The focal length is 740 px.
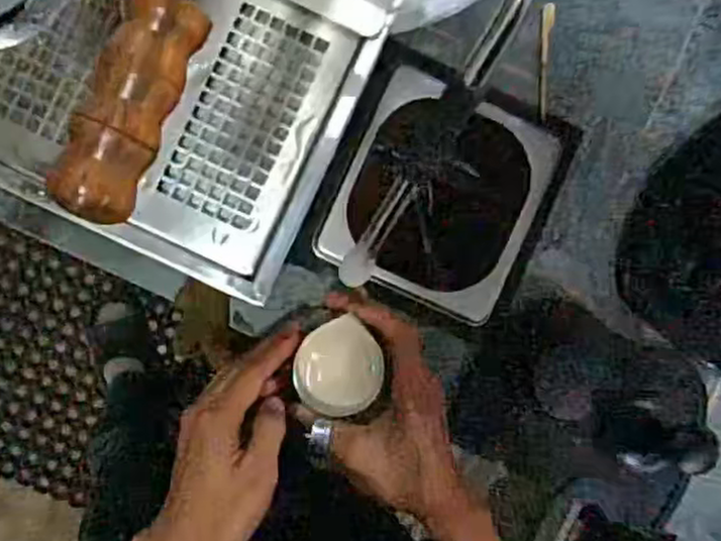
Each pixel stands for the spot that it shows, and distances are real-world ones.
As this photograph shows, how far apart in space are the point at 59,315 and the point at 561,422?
446 mm

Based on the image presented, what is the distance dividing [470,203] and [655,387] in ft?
0.746

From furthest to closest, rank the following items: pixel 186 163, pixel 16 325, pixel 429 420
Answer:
1. pixel 16 325
2. pixel 429 420
3. pixel 186 163

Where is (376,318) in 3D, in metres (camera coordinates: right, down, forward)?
(0.009, 0.035, 0.532)

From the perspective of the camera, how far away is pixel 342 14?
45.7 centimetres

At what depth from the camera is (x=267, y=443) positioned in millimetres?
474

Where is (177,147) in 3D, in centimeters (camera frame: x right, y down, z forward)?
(-11.5, -7.5, 45.3)

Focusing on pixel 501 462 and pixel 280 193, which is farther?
pixel 501 462

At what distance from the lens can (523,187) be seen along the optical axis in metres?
0.637

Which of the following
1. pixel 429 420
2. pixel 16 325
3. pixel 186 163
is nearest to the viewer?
pixel 186 163

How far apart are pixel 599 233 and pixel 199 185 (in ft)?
1.188

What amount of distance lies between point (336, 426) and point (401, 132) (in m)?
0.253

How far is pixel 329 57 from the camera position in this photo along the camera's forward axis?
1.523 feet

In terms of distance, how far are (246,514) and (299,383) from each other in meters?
0.101

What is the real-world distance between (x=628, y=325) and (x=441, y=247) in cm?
17.7

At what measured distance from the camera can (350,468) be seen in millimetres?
528

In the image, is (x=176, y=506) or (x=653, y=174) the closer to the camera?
(x=176, y=506)

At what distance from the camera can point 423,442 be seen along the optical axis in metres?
0.533

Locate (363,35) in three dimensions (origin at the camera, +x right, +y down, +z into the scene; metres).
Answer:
(-0.001, -0.141, 0.458)

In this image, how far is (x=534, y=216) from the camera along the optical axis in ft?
2.102

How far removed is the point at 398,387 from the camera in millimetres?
534

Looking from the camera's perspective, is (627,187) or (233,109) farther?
(627,187)

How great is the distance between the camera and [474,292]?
0.642 metres
